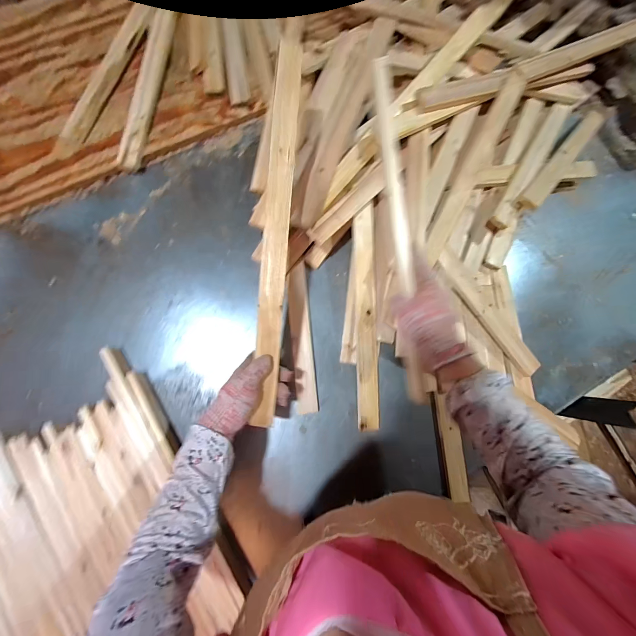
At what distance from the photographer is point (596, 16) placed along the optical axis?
66.4 centimetres

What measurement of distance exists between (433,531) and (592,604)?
0.321 ft

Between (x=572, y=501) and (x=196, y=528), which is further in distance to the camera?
(x=196, y=528)

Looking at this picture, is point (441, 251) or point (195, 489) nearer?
point (195, 489)

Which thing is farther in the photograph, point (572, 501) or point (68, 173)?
point (68, 173)

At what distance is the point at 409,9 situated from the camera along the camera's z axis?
638 millimetres

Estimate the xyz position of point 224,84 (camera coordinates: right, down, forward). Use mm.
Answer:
(-210, -526, 622)

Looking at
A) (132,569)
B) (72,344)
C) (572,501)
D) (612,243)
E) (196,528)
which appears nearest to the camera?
(572,501)

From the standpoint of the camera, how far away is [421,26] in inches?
24.78

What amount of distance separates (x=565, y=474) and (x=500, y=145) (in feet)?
2.25

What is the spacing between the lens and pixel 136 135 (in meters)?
0.59

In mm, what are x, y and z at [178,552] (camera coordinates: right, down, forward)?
(-162, 272, 320)

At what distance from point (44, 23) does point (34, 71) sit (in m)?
0.12

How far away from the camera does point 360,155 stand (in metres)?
0.54

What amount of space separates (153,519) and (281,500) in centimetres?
24.5

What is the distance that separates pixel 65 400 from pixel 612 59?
1.42 meters

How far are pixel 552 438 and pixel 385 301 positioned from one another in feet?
1.08

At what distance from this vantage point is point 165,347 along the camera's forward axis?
556mm

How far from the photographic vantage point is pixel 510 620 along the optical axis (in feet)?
0.51

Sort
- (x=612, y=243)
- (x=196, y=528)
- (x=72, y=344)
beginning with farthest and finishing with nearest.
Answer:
(x=612, y=243) → (x=72, y=344) → (x=196, y=528)

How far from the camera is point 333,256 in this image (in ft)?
1.99

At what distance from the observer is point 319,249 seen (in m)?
0.59

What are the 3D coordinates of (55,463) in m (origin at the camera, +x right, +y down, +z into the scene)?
(-0.451, 0.249, 0.472)
